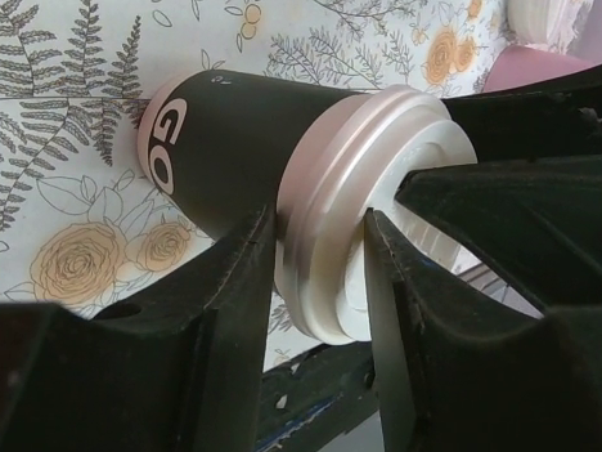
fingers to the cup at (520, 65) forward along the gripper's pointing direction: 28.2 cm
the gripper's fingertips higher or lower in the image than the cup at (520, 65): lower
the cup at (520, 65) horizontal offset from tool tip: 18.1 cm right
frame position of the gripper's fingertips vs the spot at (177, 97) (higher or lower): lower
